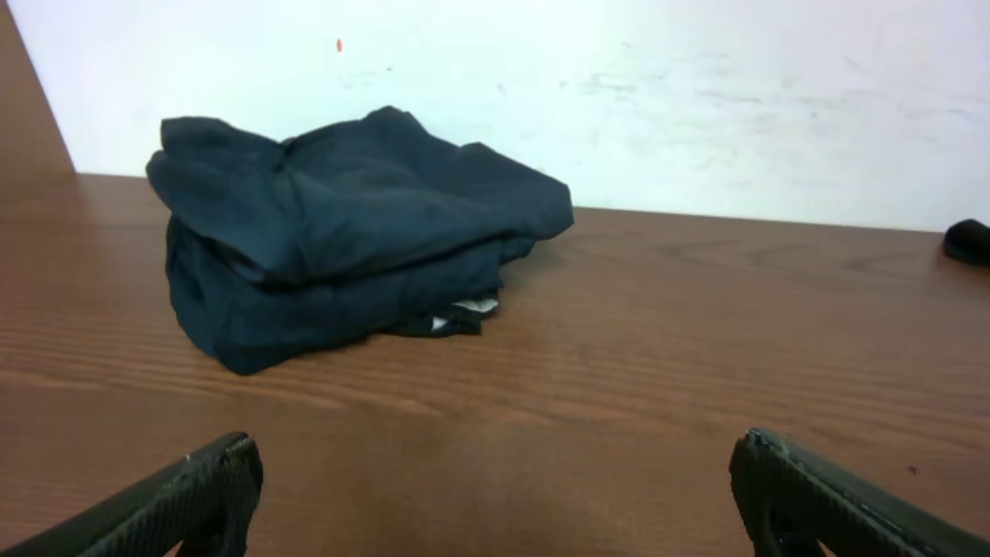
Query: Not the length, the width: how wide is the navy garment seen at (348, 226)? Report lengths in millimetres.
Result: 292 mm
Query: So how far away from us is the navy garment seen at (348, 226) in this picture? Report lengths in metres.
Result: 0.294 m
